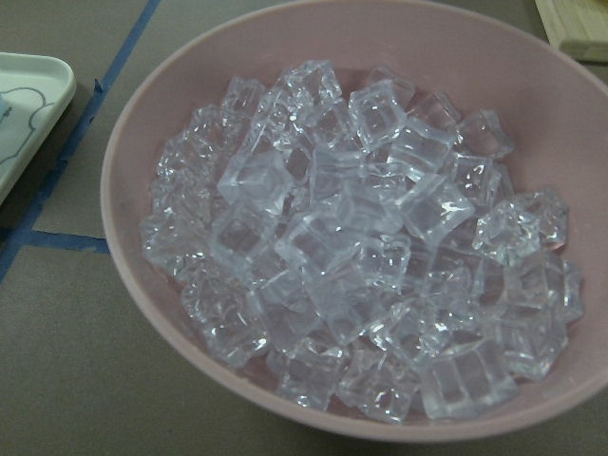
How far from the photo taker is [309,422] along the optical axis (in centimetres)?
11.0

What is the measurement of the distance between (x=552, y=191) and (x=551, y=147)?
0.074ft

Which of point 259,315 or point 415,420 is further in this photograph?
point 259,315

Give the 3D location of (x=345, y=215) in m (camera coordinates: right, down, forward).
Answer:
(0.017, -0.007, 0.187)

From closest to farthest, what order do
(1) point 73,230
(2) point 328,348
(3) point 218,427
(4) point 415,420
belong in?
(4) point 415,420 → (2) point 328,348 → (3) point 218,427 → (1) point 73,230

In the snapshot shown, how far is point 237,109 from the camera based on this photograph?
214mm

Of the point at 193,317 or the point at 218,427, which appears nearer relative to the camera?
the point at 193,317

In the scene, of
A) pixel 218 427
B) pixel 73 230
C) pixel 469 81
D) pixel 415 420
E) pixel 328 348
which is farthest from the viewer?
pixel 73 230

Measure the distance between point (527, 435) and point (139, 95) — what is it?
223mm

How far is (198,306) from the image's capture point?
0.526ft

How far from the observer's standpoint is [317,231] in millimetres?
182

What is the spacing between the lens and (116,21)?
375 mm

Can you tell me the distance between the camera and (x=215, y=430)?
19.9 centimetres

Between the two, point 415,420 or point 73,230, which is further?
point 73,230

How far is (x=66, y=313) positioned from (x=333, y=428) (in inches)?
6.96

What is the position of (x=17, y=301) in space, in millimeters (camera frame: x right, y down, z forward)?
(-151, 38, 232)

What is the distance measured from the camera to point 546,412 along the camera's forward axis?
4.40 inches

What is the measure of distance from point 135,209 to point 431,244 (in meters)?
0.119

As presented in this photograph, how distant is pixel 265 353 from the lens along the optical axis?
0.156m

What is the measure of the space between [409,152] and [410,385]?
10.7 cm

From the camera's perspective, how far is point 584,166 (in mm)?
190

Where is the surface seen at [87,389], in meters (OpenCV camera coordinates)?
(-0.102, 0.075, 0.208)
